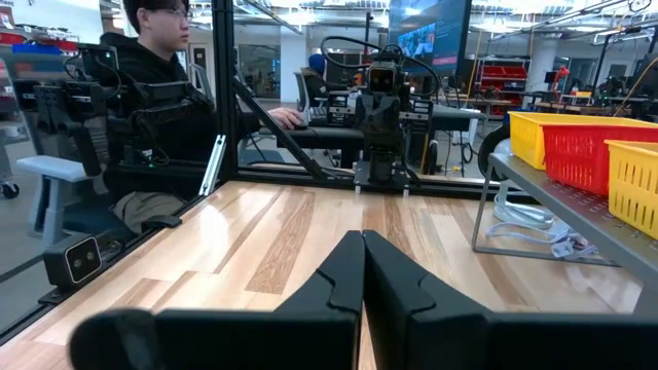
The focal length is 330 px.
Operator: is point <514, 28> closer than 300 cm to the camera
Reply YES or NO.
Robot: NO
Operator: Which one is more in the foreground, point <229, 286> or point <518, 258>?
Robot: Point <229, 286>
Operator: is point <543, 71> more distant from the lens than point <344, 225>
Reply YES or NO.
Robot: YES
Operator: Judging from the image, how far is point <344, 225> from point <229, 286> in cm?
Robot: Approximately 23.9 cm
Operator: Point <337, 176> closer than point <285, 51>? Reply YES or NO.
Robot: YES
